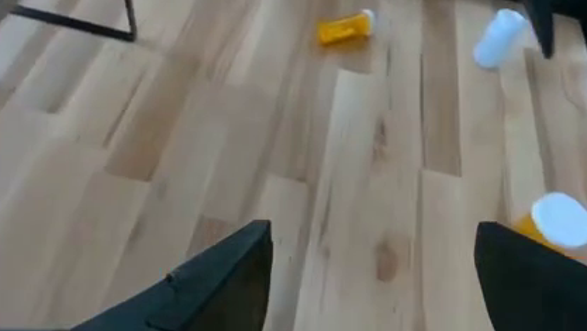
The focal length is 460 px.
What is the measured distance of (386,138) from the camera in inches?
17.05

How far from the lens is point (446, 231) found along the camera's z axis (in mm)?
387

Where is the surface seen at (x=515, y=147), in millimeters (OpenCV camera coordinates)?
(230, -19, 449)

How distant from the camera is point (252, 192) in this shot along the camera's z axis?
385mm

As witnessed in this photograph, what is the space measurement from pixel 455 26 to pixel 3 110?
476 mm

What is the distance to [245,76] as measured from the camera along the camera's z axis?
0.453 m

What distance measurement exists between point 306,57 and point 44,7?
0.846ft

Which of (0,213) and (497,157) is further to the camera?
(497,157)

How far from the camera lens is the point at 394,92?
0.469 metres

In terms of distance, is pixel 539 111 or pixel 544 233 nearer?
pixel 544 233

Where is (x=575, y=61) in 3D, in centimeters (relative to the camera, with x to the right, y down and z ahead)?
(35.6, -13.2, 54.0)

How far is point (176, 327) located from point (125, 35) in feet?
1.478

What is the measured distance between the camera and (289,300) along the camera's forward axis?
0.339 metres

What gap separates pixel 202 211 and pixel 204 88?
0.423ft

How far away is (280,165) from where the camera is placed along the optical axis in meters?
0.403

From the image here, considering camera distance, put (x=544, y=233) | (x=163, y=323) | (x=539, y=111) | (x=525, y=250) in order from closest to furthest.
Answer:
(x=163, y=323)
(x=525, y=250)
(x=544, y=233)
(x=539, y=111)

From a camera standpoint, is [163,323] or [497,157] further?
[497,157]

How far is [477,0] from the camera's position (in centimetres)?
57.9

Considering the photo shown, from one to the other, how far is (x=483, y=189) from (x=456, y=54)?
0.600ft

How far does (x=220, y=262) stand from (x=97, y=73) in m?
0.397

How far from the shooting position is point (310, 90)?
45.3 cm

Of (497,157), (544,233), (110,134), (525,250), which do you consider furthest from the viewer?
(497,157)

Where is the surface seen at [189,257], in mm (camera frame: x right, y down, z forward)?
(-76, 68, 349)
